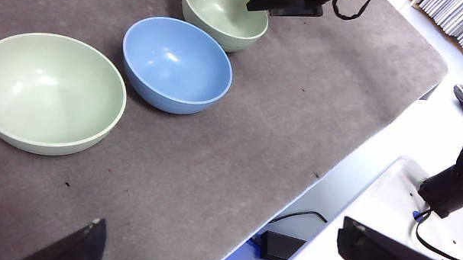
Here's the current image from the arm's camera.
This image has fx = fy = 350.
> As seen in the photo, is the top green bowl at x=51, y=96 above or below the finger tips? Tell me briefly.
In the photo, the top green bowl at x=51, y=96 is above the finger tips.
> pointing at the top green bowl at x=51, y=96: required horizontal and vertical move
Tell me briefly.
Correction is 18.8 centimeters left and 0.4 centimeters up.
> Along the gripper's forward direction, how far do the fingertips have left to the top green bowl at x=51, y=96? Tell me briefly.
Around 26.5 centimeters to go.
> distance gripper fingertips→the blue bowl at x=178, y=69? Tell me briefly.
Roughly 38.1 centimeters.
